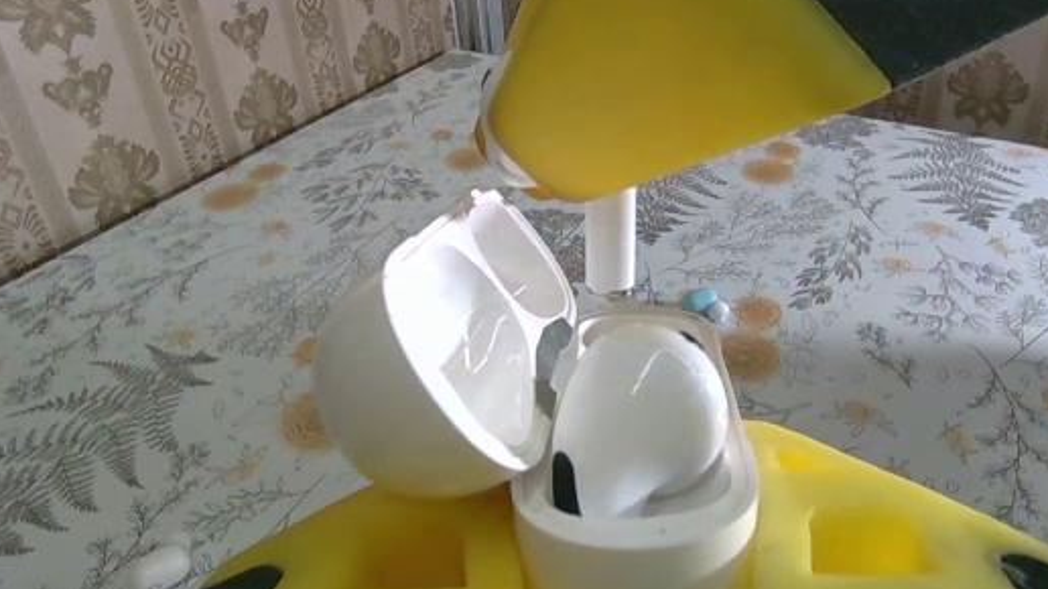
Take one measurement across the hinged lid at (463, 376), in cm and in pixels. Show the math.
Real size ≈ 2.0 cm
Edge pixels: (384, 265), (527, 467)
Size in the image = √((527 - 384)² + (467 - 265)²) = 247 px
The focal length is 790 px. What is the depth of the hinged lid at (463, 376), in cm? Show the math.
Distance = focal length × real size / size in the image = 790 × 2.0 / 247 = 6.4 cm
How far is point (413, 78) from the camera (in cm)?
80.0
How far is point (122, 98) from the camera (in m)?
0.566
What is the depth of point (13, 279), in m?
0.521
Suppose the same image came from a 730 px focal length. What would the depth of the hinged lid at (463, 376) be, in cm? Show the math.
Distance = focal length × real size / size in the image = 730 × 2.0 / 247 = 5.9 cm
